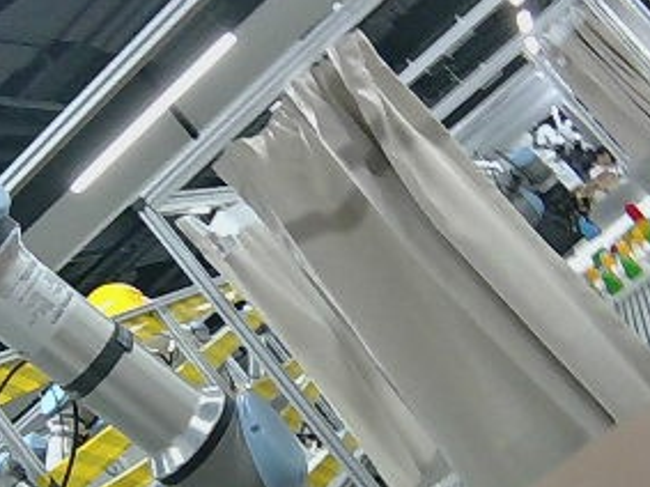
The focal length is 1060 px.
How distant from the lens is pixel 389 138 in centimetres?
216.8

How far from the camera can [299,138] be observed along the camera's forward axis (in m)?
2.278

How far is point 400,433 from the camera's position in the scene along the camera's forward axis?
2.550 meters

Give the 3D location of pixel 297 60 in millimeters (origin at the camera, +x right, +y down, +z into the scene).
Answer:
(-59, -384, 2254)

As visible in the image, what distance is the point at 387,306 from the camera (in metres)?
2.248

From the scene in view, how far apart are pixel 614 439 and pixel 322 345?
1163mm

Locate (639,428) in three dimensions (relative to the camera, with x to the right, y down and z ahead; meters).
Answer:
(0.425, 0.251, 1.461)

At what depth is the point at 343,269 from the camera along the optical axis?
227.8 centimetres

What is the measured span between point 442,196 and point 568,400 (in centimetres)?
46.6

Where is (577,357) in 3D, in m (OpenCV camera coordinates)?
(0.480, 0.218, 2.056)

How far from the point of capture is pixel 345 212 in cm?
227.5

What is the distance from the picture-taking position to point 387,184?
219.7 centimetres

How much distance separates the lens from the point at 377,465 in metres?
2.489

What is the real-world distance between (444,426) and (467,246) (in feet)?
1.239

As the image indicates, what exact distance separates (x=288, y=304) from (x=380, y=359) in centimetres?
42.7

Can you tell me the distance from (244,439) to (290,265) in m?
1.590

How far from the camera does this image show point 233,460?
1.066 m
